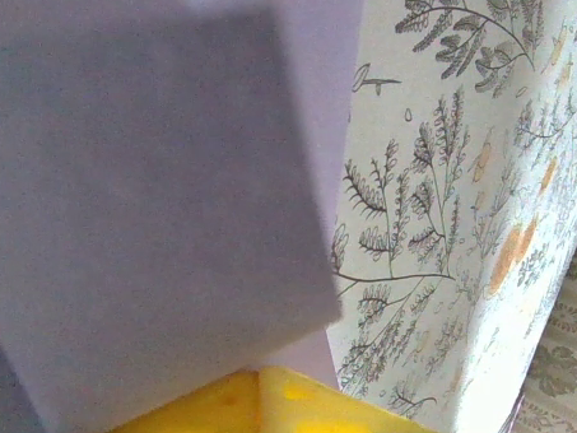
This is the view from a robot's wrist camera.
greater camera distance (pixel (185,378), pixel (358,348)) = pixel (358,348)
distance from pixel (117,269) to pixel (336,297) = 61 millimeters
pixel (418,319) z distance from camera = 172 millimeters
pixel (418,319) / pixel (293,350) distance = 83 millimeters
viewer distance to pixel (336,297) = 110 millimeters
